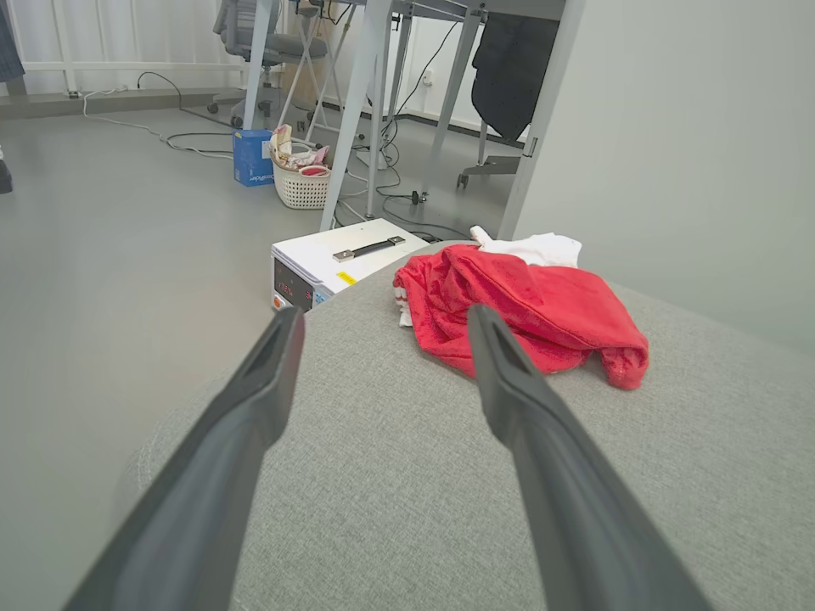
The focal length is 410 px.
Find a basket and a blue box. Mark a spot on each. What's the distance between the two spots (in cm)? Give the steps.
Basket: pixel (303, 189), depth ≈ 147.2 cm
Blue box: pixel (254, 170), depth ≈ 162.3 cm
Difference across the image ≈ 24.4 cm
Depth difference = 162.3 - 147.2 = 15.1 cm
Distance = √(difference across the image² + depth difference²) = √(24.4² + 15.1²) = 28.7 cm
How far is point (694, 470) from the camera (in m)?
0.260
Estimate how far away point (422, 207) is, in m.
1.701
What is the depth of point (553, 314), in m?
0.320
